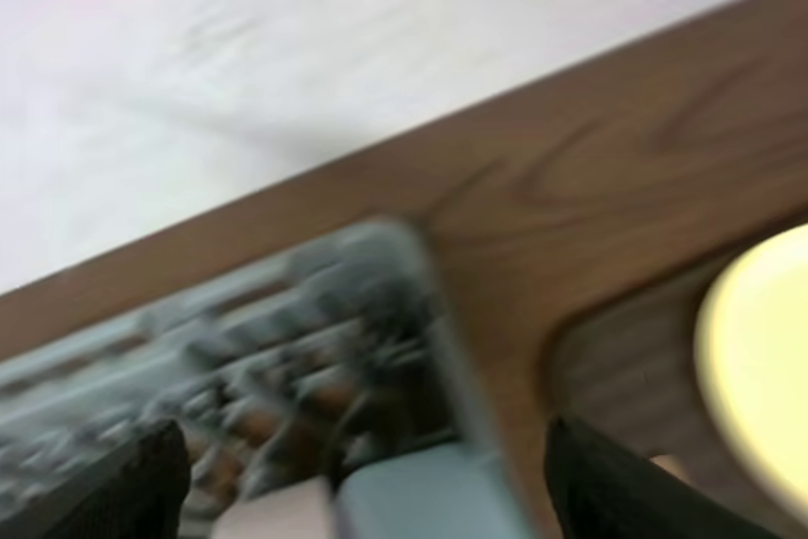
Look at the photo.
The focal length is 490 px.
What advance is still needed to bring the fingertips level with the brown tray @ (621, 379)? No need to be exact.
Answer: Still 158 millimeters.
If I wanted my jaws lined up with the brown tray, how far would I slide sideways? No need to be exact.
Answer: Estimate: 157 millimeters right.
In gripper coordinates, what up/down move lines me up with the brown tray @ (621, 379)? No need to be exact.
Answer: The gripper should go 112 millimeters down.
